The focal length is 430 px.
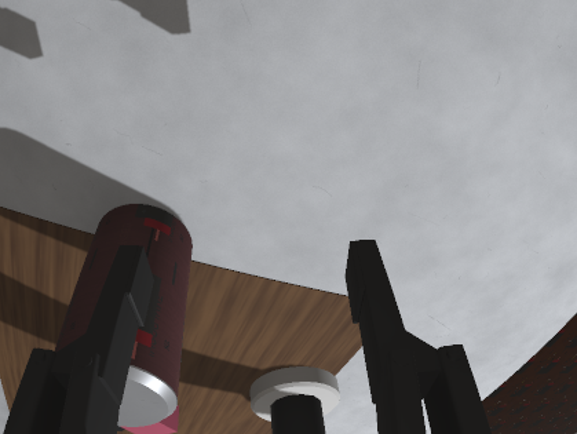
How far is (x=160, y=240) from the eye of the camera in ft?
0.780

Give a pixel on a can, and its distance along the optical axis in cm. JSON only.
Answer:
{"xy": [164, 309], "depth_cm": 20.7}

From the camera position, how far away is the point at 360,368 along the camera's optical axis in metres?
0.405

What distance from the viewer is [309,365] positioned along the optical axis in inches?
15.37

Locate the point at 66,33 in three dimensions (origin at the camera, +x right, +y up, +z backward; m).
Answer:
(-0.116, 0.095, -0.190)

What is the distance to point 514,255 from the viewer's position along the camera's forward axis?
32.6 cm

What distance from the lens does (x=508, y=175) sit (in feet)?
0.899

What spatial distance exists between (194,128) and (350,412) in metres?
0.387

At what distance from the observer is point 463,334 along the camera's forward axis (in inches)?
15.33

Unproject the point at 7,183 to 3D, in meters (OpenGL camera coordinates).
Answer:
(-0.185, 0.021, -0.241)

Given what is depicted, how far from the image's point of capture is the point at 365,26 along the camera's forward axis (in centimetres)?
20.6

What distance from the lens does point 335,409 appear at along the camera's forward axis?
460 millimetres
